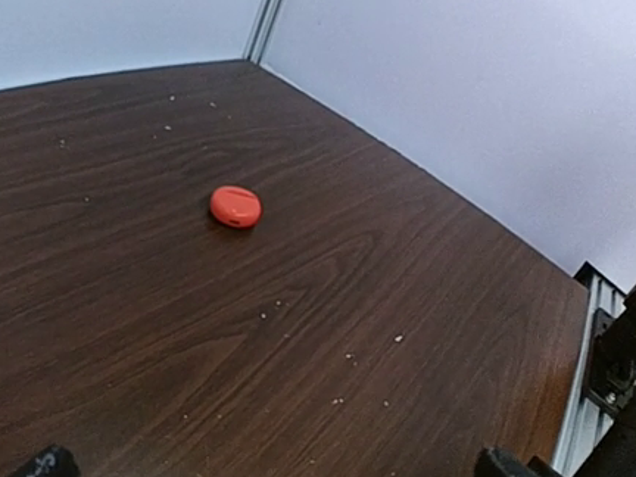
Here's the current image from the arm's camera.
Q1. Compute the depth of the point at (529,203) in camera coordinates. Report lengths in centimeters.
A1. 74.6

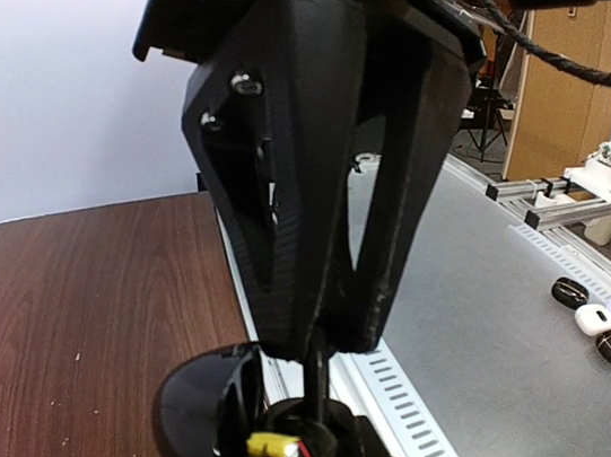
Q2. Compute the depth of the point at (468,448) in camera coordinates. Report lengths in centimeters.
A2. 25.8

